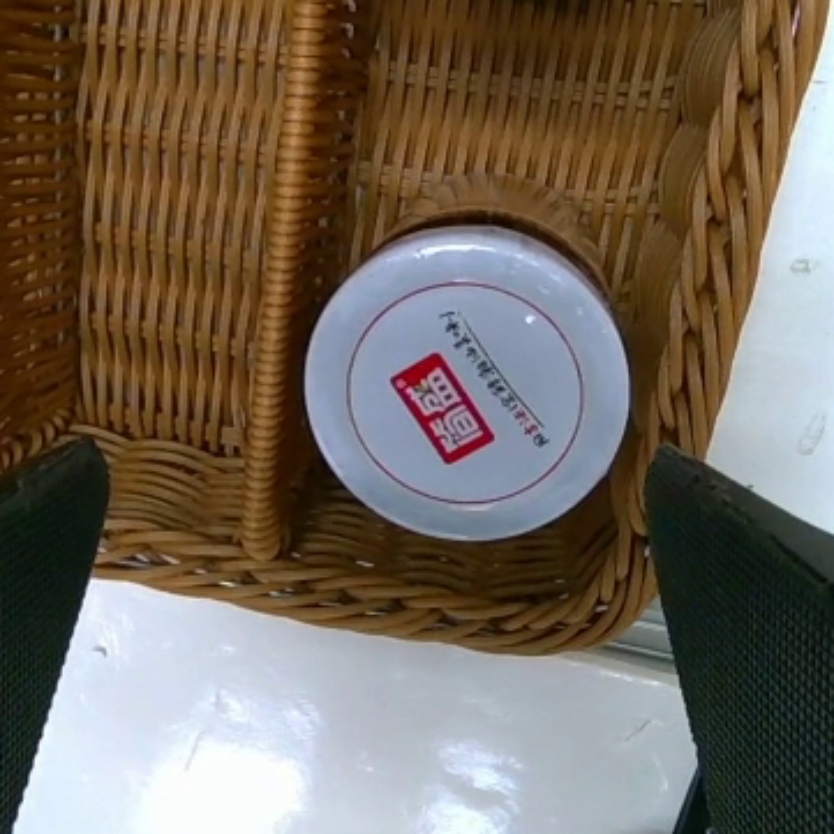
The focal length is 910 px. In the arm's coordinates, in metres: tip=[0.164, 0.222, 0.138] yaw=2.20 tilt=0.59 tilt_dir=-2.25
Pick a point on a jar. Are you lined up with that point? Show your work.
Jar: pixel (465, 410)
Where the gripper would land: (400, 412)
Error right in the image ≈ 0.012 m
Error up in the image ≈ 0.001 m
Image right, in the arm's axes = (cos(yaw), sin(yaw)) = (cos(2.20), sin(2.20)) = (-0.589, 0.808)
Image up, in the arm's axes = (-sin(yaw), cos(yaw)) = (-0.808, -0.589)
Move = error right · image right + error up · image up = 0.012 · (-0.589, 0.808) + 0.001 · (-0.808, -0.589) = (-0.008, 0.009) m
New position = tip + move = (0.164, 0.222) + (-0.008, 0.009) = (0.156, 0.231) m
Distance to move = √((-0.008)² + 0.009²) = 0.012 m
Lined up (within 0.02 m)? 0.012 < 0.02, so yes
